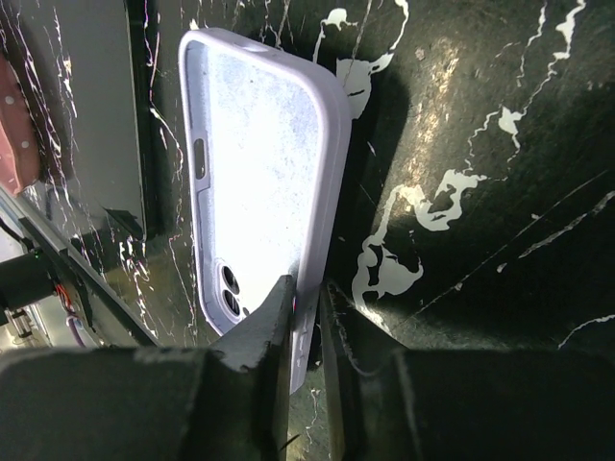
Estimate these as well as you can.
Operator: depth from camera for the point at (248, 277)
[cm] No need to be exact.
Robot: 18
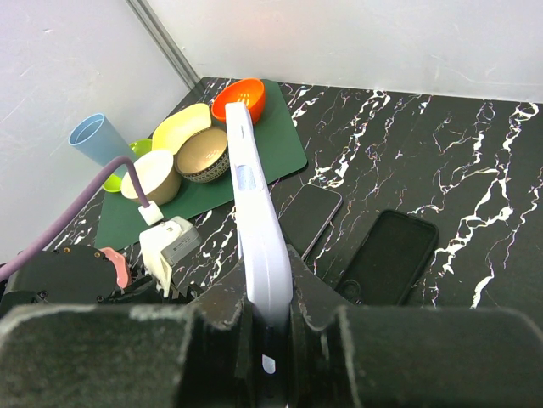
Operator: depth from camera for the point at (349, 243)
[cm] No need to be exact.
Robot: 44
